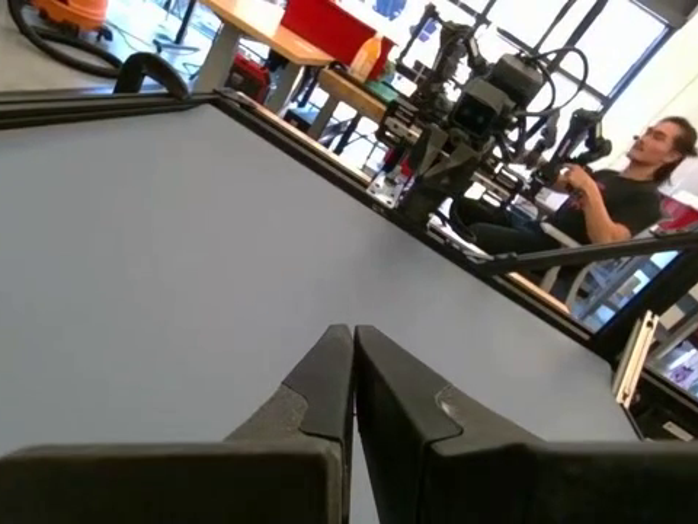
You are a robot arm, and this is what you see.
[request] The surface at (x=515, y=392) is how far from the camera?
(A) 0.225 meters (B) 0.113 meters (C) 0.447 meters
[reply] C
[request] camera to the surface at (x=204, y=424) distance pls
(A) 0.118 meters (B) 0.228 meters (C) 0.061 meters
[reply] B
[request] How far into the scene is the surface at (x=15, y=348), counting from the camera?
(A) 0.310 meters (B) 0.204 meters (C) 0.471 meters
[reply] B
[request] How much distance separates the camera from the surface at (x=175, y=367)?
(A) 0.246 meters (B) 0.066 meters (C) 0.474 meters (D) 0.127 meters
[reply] A
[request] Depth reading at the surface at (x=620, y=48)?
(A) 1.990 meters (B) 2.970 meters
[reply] B
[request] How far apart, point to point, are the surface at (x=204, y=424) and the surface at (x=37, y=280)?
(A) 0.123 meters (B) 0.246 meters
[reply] A
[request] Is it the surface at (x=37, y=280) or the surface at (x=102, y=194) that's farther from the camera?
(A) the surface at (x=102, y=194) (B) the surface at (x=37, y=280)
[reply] A
